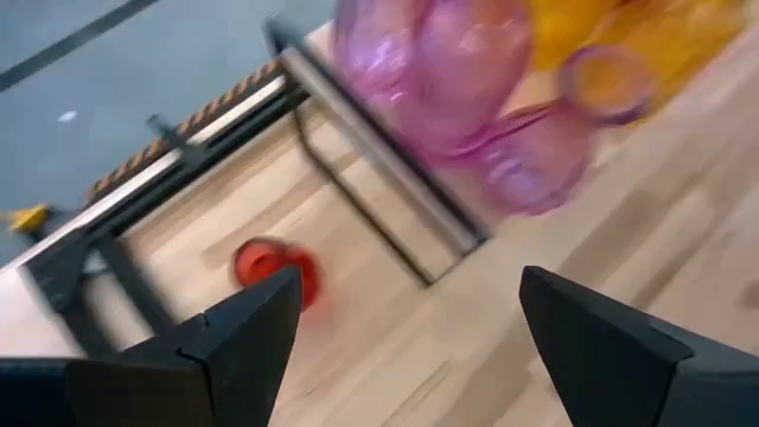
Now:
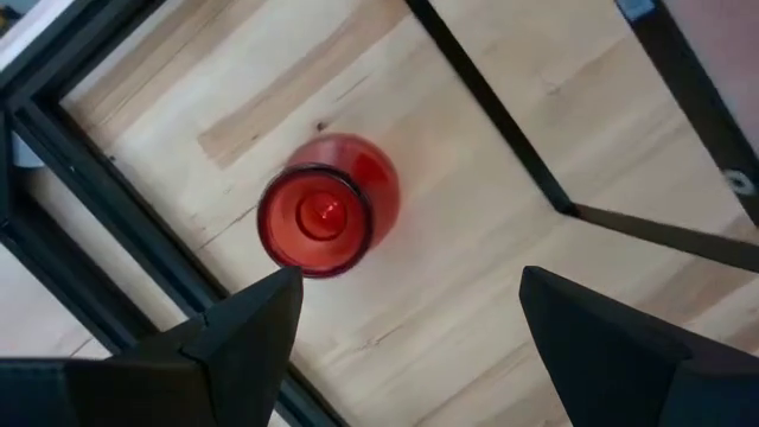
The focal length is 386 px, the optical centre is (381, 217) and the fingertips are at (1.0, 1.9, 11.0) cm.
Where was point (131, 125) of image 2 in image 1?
[158, 249]
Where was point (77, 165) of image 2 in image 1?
[119, 273]
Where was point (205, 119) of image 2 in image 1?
[207, 242]
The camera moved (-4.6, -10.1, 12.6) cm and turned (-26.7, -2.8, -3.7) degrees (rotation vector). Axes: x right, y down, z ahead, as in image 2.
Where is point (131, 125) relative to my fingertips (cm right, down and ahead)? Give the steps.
Match in image 1: (158, 249)
Lens distortion: small
With the camera's turn undone = (158, 249) rotated by (26.7, 2.8, 3.7) degrees = (170, 48)
Parallax in y = 48 - 125 = -77 px
Pixels from centre = 48 - 217 = -169 px
Depth = (focal length * move down - pixels from centre * move ahead) / parallax = (386 * (-10.1) - (-169) * 12.6) / (-77) = (-3898.6 - (-2129.4)) / (-77) = -1769.2 / (-77) = 23.0 cm
Right of the camera ~ -15.2 cm
Down from the camera ~ -5.6 cm
Offset = (right, down, depth) - fingertips = (-15.2, -5.6, 23.0) - (1.0, 1.9, 11.0) = (-16.2, -7.5, 12.0) cm
Between the fingers? no
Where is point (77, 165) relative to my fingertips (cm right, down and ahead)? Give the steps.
Match in image 1: (119, 273)
Lens distortion: small
With the camera's turn undone = (119, 273) rotated by (26.7, 2.8, 3.7) degrees = (136, 72)
Parallax in y = 72 - 165 = -93 px
Pixels from centre = 72 - 217 = -145 px
Depth = (focal length * move down - pixels from centre * move ahead) / parallax = (386 * (-10.1) - (-145) * 12.6) / (-93) = (-3898.6 - (-1827)) / (-93) = -2071.6 / (-93) = 22.3 cm
Right of the camera ~ -17.9 cm
Down from the camera ~ -3.0 cm
Offset = (right, down, depth) - fingertips = (-17.9, -3.0, 22.3) - (1.0, 1.9, 11.0) = (-18.9, -4.9, 11.3) cm
Between the fingers? no
